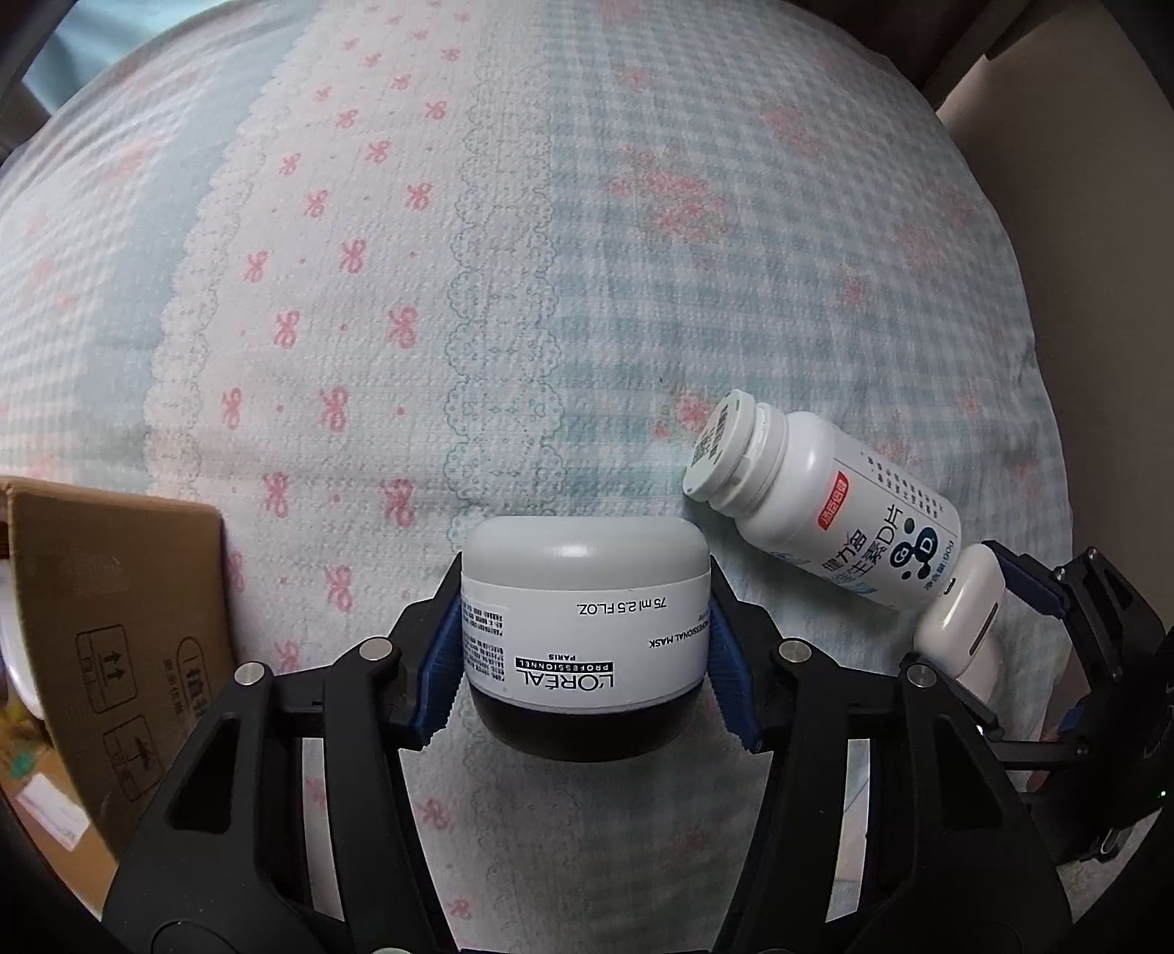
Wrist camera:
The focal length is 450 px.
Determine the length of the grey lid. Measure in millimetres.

52 millimetres

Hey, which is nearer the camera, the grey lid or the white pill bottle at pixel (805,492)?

the grey lid

